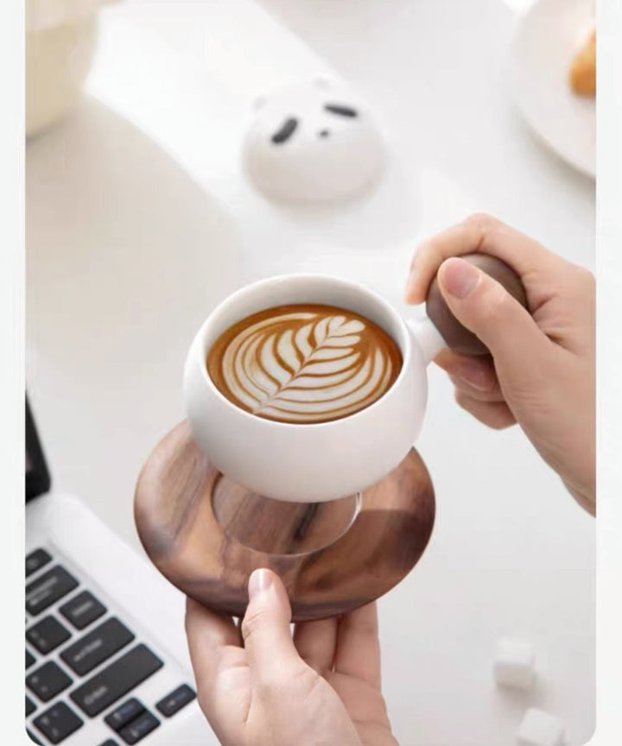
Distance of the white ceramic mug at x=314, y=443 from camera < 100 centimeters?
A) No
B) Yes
B)
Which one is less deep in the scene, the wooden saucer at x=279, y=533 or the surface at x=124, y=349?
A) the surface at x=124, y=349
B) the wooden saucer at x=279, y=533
B)
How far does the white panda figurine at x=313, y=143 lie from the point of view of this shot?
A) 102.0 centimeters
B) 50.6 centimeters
A)
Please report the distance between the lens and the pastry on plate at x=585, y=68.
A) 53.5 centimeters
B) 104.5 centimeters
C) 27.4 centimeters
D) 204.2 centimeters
B)
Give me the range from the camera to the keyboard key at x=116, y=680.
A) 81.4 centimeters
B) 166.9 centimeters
A)
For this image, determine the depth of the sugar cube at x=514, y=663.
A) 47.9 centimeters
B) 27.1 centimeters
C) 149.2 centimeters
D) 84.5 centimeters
D)
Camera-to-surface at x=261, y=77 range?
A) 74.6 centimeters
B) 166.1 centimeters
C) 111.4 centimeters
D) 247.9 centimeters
C)
